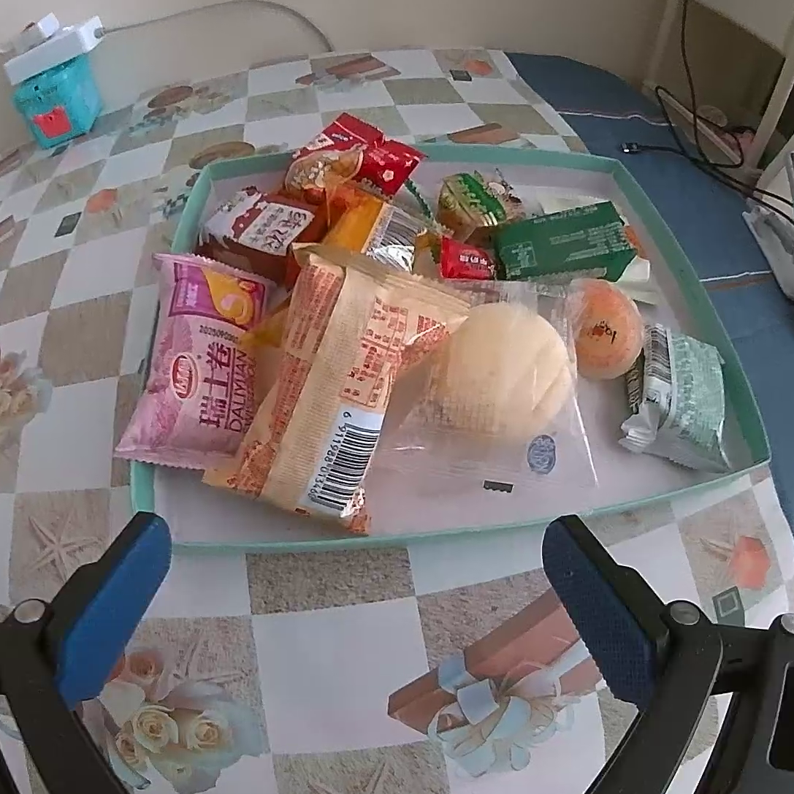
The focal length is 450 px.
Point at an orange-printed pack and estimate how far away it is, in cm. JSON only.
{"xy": [363, 319], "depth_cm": 14.2}
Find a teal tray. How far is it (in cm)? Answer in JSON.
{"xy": [703, 319], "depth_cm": 19.8}
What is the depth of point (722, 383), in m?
0.169
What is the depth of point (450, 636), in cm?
15.3
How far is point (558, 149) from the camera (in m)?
0.303
